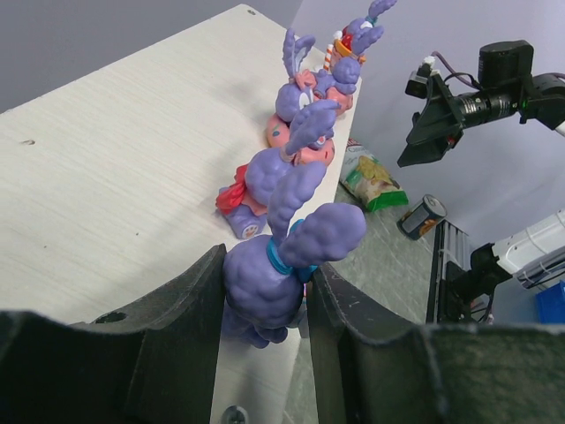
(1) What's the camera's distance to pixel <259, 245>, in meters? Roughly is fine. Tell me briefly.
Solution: Along the camera's viewing axis, pixel <259, 245> is 0.13 m out.
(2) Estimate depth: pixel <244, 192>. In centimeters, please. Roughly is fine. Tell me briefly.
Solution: The distance between the lens and pixel <244, 192> is 19 cm.
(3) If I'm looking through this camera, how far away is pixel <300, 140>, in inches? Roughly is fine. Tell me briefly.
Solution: Seen from the camera, pixel <300, 140> lies at a depth of 7 in.
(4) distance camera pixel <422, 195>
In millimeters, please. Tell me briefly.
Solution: The distance from the camera to pixel <422, 195> is 1071 mm.
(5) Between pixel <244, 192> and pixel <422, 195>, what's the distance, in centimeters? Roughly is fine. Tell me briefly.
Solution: The 3D distance between pixel <244, 192> and pixel <422, 195> comes to 99 cm.
